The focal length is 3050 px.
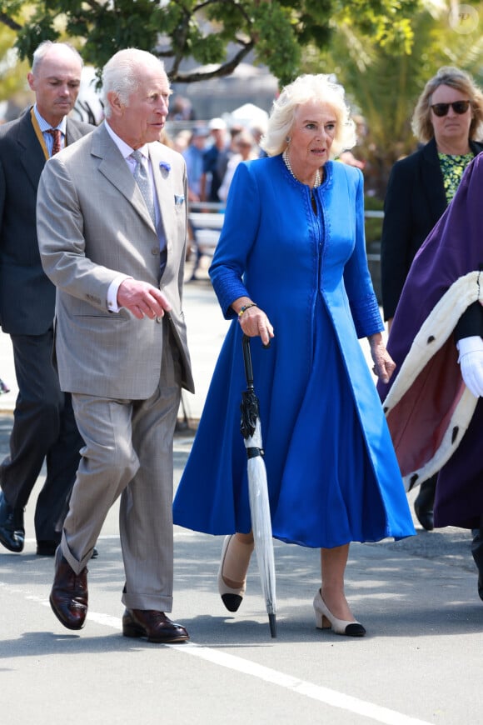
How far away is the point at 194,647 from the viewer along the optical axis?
10641 millimetres

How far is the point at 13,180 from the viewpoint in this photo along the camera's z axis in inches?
536

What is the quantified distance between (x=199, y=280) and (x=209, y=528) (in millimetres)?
32975

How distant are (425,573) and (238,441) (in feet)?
7.88

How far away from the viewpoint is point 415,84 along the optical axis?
47187 millimetres

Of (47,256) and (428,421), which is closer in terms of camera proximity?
(47,256)

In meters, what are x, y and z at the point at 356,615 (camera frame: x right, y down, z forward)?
(0.45, 0.98, 11.82)

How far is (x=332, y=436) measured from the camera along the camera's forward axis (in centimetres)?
1101

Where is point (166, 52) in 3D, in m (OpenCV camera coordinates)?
(-0.55, -2.29, 22.52)

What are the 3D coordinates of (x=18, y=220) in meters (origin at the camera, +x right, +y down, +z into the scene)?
(-1.00, -0.64, 13.69)

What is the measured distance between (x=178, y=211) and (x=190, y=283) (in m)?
32.5

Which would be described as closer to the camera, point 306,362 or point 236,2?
point 306,362

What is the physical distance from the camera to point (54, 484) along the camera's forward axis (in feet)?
45.6

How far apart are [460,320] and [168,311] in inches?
75.3

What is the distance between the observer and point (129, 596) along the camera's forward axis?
10.7 m

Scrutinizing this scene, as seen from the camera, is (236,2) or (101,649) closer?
(101,649)

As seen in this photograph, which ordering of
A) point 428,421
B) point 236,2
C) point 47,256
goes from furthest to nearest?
point 236,2, point 428,421, point 47,256

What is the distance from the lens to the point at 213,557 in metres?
14.0

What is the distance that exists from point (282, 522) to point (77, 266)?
139 cm

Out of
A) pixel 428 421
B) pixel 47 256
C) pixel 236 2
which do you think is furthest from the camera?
pixel 236 2

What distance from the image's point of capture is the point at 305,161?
439 inches

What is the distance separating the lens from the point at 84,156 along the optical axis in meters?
10.5

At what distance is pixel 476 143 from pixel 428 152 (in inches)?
9.8
